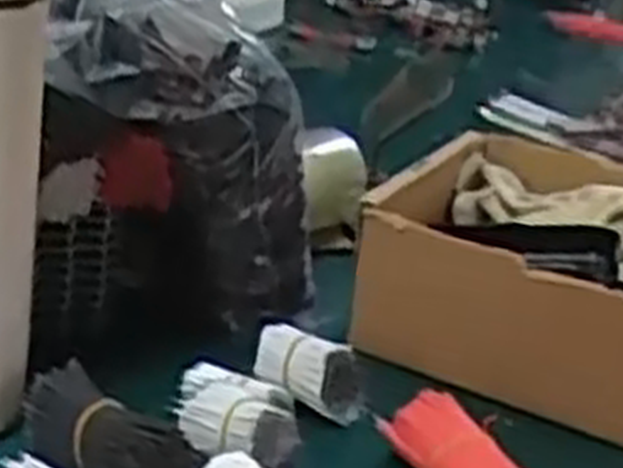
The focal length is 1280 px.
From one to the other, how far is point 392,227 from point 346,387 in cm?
8.4

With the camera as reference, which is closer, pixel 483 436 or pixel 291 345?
pixel 483 436

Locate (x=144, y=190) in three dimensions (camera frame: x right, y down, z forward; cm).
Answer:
(-8.3, -2.2, 63.0)

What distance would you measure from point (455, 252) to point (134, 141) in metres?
0.16

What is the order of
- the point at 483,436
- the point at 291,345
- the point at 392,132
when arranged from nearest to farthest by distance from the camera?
the point at 483,436, the point at 291,345, the point at 392,132

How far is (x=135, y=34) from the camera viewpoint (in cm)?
55.8

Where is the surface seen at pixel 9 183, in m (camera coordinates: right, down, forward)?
(-0.126, -0.021, 0.528)

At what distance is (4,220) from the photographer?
53.2 cm

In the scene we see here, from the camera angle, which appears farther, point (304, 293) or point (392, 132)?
point (392, 132)

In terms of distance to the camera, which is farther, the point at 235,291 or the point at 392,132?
the point at 392,132

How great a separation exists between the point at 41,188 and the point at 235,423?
136mm

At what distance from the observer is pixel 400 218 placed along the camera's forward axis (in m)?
0.63

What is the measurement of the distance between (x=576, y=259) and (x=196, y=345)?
0.664 feet

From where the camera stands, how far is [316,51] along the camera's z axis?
54.11 inches

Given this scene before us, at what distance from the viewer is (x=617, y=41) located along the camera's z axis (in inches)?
65.36

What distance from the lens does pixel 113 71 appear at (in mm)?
568

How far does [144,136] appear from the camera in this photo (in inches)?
23.58

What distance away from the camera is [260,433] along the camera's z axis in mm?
545

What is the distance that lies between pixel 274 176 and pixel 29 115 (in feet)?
0.47

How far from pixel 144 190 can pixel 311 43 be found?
0.75 metres

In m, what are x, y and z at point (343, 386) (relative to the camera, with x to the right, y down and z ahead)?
(0.015, 0.072, 0.603)

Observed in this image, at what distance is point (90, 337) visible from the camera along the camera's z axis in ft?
2.17

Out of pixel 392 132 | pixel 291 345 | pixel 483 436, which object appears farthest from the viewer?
pixel 392 132
